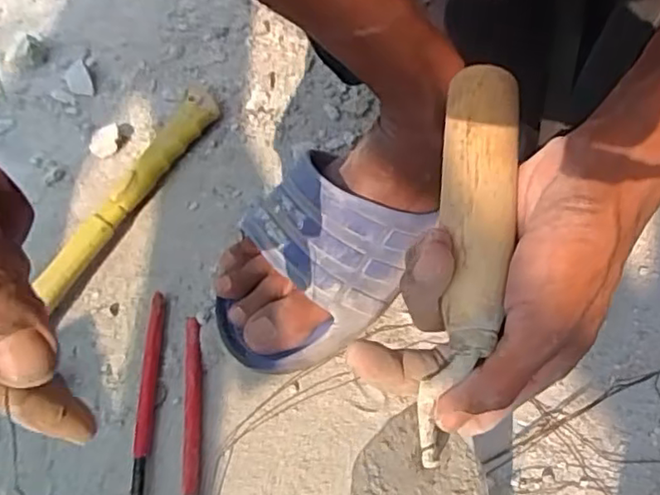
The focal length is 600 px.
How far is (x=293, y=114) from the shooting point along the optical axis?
0.554 metres

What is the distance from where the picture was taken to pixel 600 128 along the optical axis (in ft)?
0.805

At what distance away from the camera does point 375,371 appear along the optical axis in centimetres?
24.9

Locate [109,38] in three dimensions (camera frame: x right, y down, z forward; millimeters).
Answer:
(-192, -183, 656)

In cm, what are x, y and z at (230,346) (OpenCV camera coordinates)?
(-6.1, 6.7, 40.8)

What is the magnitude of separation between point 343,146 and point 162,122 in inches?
6.15

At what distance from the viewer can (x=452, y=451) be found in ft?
0.868

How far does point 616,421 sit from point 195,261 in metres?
0.318

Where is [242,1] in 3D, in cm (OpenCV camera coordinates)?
(-7.2, -22.6, 65.6)

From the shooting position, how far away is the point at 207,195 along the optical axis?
1.700 feet

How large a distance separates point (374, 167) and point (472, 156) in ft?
0.459

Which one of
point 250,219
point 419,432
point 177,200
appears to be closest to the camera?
point 419,432

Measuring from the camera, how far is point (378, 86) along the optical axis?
1.224 feet

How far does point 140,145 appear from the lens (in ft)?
1.854

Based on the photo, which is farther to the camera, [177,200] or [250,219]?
[177,200]

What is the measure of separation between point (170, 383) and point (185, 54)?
13.08 inches

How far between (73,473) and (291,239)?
19.6cm

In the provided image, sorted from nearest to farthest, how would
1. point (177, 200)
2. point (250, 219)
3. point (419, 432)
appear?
point (419, 432) < point (250, 219) < point (177, 200)

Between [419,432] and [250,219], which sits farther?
[250,219]

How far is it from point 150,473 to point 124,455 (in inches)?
0.99

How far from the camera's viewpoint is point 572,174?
0.776ft

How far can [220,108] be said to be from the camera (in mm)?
561
